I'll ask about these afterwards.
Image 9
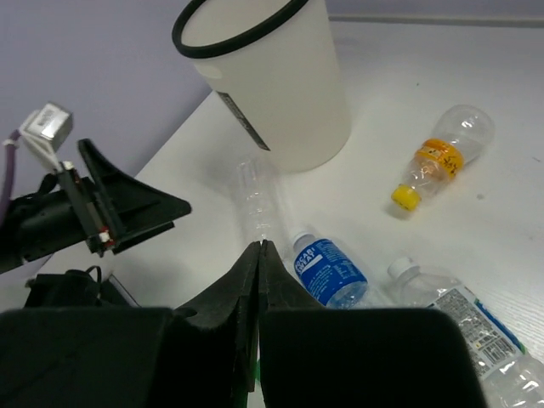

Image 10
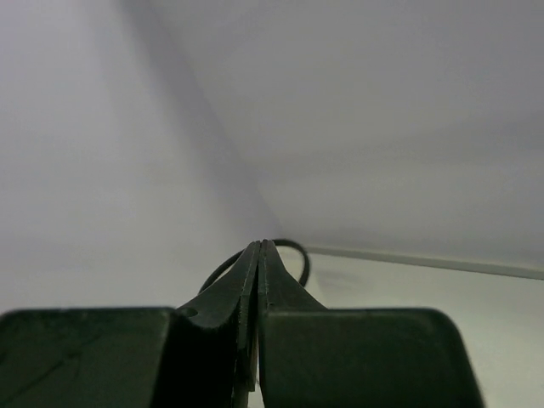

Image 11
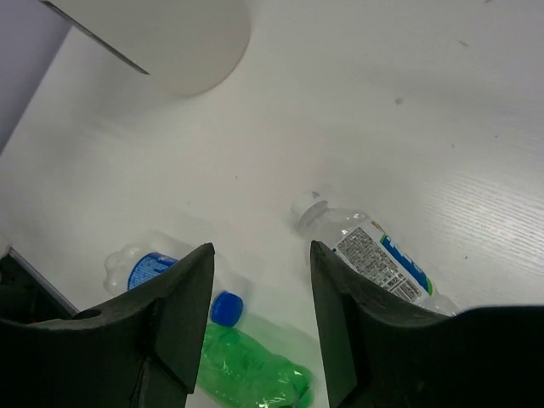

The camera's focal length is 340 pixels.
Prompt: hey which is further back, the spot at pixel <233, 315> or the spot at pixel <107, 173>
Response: the spot at pixel <107, 173>

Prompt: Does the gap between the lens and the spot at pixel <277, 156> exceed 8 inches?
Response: yep

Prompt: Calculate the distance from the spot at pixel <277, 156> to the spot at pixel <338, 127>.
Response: 2.9 inches

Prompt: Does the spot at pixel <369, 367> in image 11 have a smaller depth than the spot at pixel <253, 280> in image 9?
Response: yep

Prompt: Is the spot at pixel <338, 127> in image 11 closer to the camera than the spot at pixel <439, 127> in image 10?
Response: yep

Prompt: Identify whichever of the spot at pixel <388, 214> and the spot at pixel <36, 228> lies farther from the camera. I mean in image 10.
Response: the spot at pixel <388, 214>

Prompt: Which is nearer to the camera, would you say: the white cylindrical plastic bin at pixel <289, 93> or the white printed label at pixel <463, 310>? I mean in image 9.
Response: the white printed label

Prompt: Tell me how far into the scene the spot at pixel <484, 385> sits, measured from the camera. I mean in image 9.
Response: 10.5 inches

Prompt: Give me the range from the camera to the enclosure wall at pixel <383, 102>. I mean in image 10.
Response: 23.6 inches

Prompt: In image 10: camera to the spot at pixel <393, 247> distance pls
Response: 31.1 inches

